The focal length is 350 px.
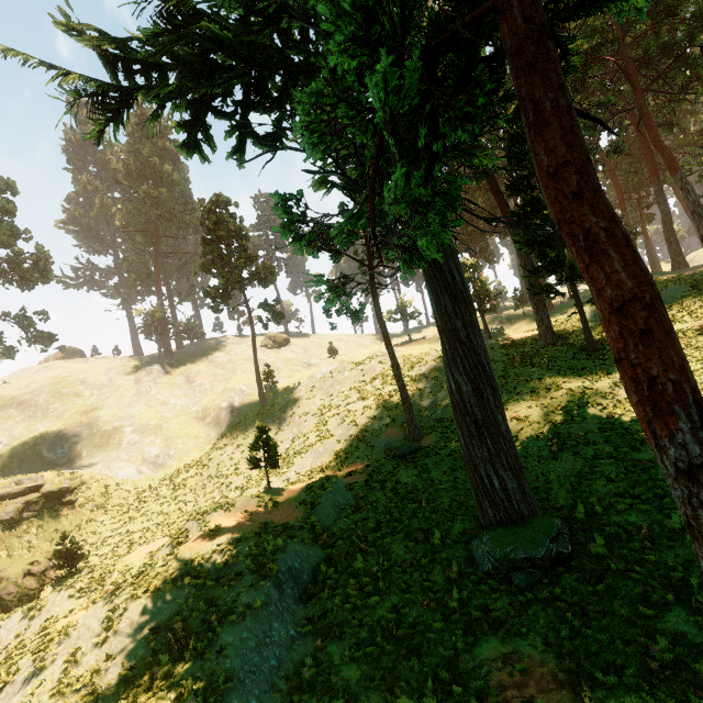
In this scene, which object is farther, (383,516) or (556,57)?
(383,516)

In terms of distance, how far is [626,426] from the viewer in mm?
14938

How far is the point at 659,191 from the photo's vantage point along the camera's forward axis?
3522 centimetres

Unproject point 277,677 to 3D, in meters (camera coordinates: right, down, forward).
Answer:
(-2.01, 8.82, 9.52)

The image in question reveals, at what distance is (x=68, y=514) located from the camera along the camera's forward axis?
27594 mm

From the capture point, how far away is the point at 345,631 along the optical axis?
1048cm

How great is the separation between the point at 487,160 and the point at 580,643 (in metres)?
13.0

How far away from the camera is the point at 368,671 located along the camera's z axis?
9.27m

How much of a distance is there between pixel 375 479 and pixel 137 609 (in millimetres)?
10750

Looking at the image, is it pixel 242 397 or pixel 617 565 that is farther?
pixel 242 397

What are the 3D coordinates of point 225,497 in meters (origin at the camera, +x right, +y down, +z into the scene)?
(-10.00, 11.57, 27.94)

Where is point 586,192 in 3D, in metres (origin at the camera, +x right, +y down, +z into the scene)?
(2.74, -1.85, 4.10)

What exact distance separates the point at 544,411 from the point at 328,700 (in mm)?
15323

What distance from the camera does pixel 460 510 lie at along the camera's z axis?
14266mm

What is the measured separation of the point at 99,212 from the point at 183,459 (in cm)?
7015

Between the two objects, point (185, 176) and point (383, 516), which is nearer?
point (383, 516)

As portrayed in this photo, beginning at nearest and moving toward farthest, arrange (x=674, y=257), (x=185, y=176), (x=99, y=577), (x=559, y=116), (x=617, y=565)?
(x=559, y=116), (x=617, y=565), (x=99, y=577), (x=674, y=257), (x=185, y=176)

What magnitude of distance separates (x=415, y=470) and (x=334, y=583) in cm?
702

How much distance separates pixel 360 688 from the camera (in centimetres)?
892

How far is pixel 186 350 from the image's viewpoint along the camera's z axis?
225 ft

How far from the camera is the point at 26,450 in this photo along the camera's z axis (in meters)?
37.5

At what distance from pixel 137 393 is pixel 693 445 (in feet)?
184

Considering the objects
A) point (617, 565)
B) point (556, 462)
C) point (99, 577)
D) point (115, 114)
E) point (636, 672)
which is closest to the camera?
point (636, 672)
